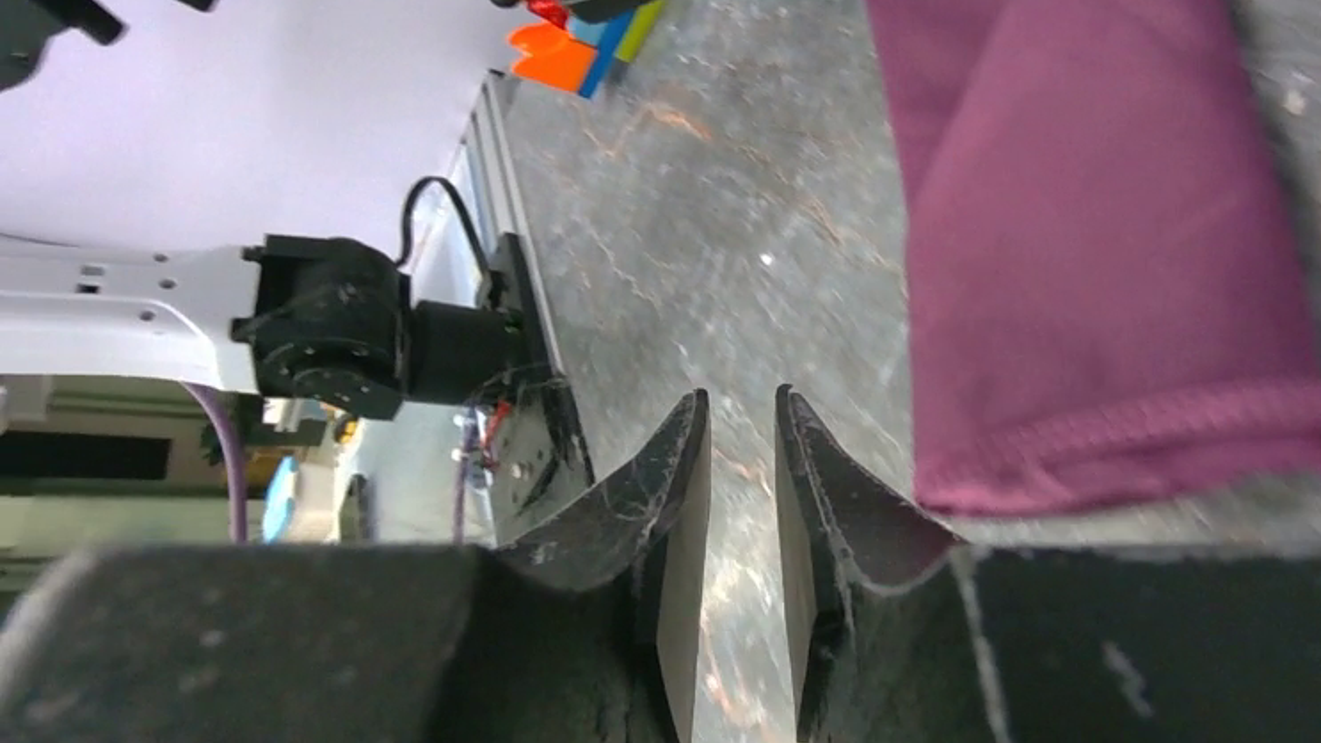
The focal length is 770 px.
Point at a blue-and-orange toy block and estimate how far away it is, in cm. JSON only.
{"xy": [573, 55], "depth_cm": 42.6}
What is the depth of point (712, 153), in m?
0.347
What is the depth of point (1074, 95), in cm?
17.5
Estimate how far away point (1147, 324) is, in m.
0.150
